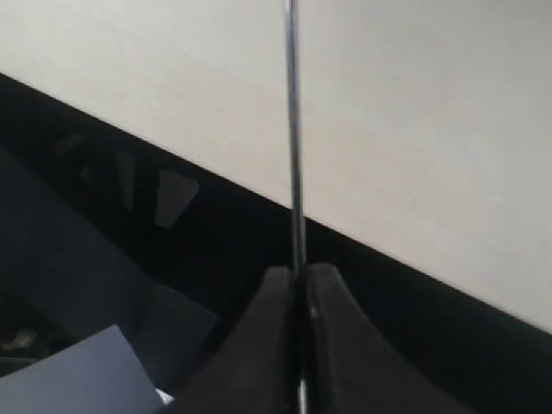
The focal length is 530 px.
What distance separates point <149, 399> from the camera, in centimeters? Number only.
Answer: 28.4
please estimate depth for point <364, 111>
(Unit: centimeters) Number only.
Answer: 17.7
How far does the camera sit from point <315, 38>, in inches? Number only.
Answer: 6.9
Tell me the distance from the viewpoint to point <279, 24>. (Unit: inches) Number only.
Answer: 7.0
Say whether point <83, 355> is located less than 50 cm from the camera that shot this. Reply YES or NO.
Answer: YES.
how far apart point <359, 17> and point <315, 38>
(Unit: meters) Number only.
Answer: 0.017
